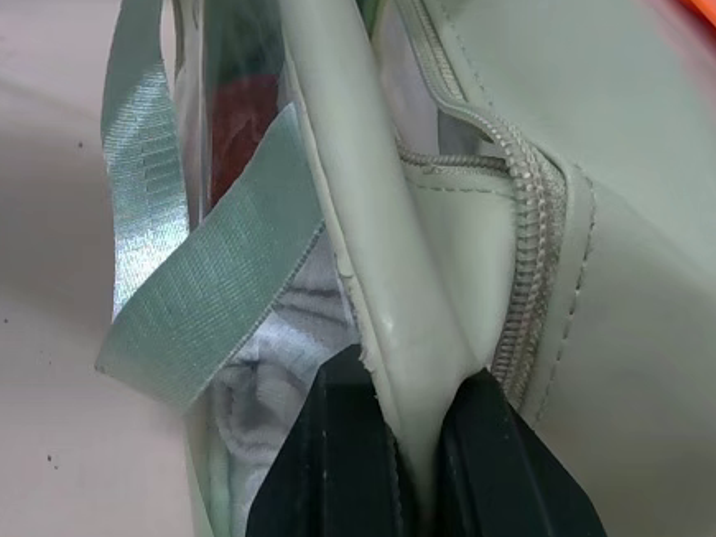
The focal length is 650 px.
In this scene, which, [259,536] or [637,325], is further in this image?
[637,325]

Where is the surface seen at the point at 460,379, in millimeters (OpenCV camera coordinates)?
(11, 13, 73)

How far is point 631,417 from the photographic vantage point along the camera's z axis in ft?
0.325

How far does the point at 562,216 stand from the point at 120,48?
13.2cm

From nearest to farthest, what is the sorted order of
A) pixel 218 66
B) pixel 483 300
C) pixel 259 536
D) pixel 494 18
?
pixel 259 536
pixel 483 300
pixel 494 18
pixel 218 66

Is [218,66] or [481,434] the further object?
[218,66]

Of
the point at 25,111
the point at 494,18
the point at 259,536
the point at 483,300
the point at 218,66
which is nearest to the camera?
the point at 259,536

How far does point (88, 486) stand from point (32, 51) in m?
0.228

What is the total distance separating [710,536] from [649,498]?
0.021 m

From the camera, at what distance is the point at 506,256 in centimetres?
8.5

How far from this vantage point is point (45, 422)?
0.646ft

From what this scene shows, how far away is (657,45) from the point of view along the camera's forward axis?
0.450ft

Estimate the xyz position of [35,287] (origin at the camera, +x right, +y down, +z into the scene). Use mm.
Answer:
(-117, 7, 230)

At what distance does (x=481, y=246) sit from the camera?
86 mm

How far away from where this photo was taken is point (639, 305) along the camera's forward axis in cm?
9.4

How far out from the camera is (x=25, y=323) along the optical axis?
21.9 centimetres

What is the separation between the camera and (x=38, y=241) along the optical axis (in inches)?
9.61

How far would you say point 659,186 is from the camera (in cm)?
11.0

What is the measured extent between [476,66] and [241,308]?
0.201ft

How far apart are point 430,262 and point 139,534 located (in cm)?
14.6

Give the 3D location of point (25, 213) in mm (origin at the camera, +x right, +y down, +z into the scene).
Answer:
(-132, -22, 251)

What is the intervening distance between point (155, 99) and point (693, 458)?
140 millimetres

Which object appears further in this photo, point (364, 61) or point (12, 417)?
point (12, 417)
